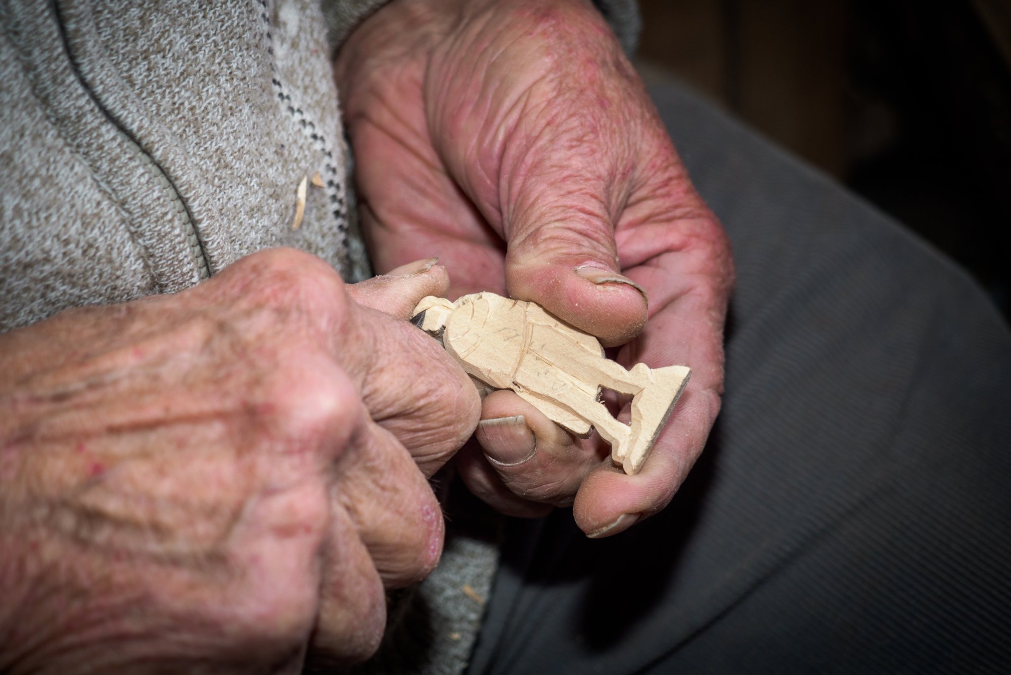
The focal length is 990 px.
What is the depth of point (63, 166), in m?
0.221
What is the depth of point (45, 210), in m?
0.219
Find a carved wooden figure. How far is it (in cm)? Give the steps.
Position in the image: (554, 369)
Edge pixels: (418, 302), (663, 424)
Apparent size = sqrt((663 - 418)^2 + (424 - 302)^2) = 274 px
Actual size ≈ 7.0 cm
Depth = focal length * actual size / apparent size = 990 * 7.0 / 274 = 25.3 cm
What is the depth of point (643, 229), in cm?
30.2
